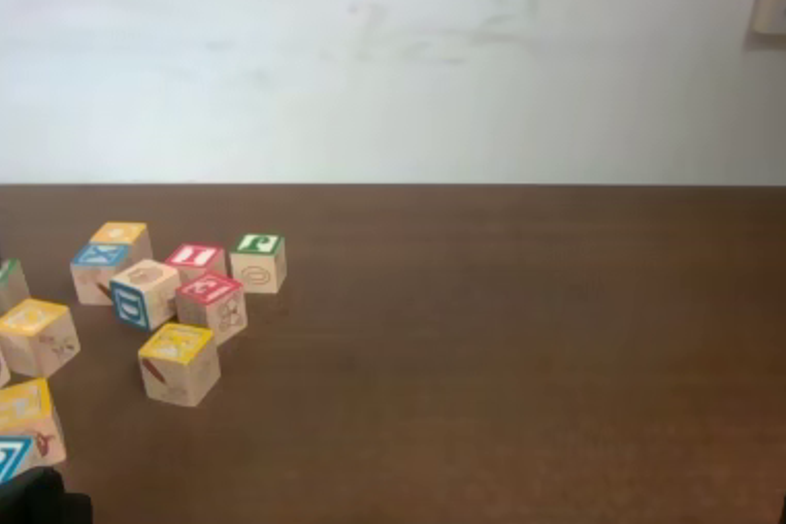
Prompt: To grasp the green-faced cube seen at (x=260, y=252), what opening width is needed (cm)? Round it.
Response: The physical width of the green-faced cube seen at (x=260, y=252) comes out to 4 cm.

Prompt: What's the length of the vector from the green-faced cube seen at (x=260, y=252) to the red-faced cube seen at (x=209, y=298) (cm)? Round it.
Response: The green-faced cube seen at (x=260, y=252) and the red-faced cube seen at (x=209, y=298) are 6 cm apart.

